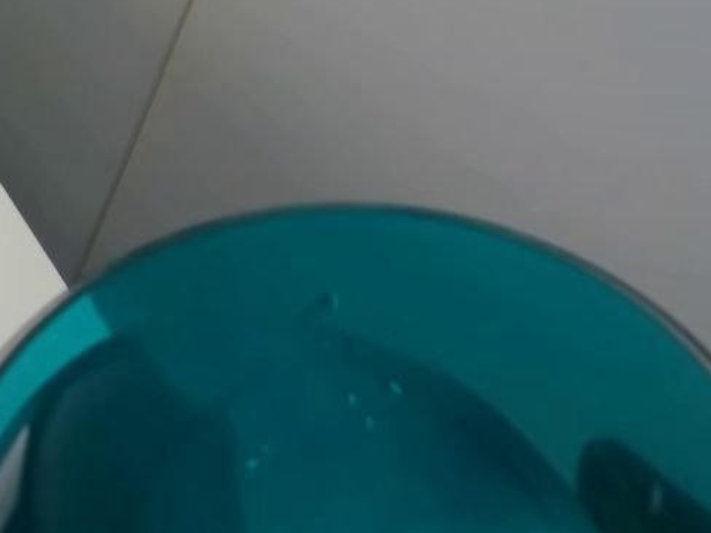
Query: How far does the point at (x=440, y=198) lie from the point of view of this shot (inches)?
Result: Its depth is about 13.1 in.
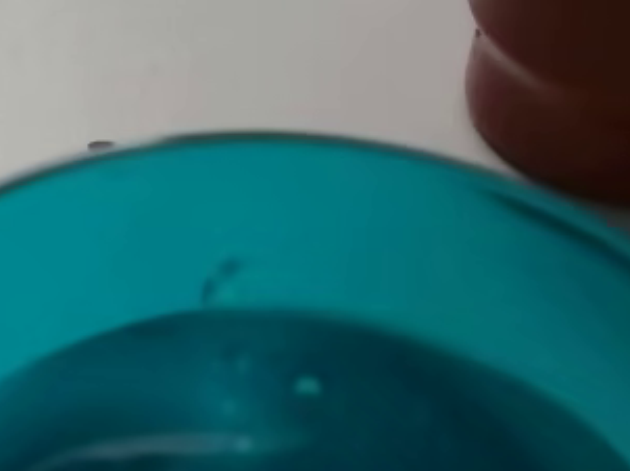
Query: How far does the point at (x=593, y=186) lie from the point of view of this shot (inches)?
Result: Its depth is about 10.1 in.
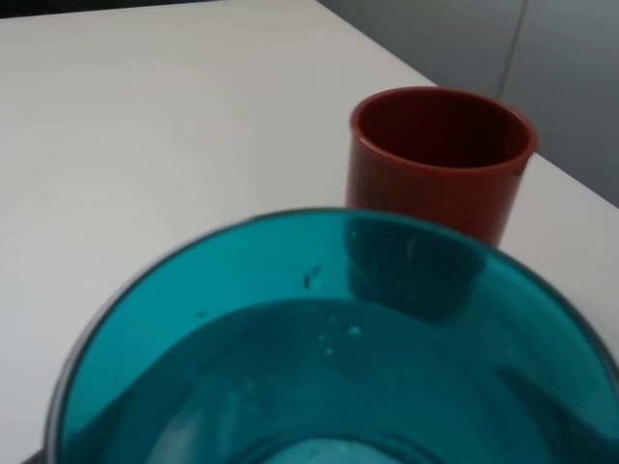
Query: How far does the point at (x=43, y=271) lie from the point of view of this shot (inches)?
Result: Its depth is about 11.8 in.
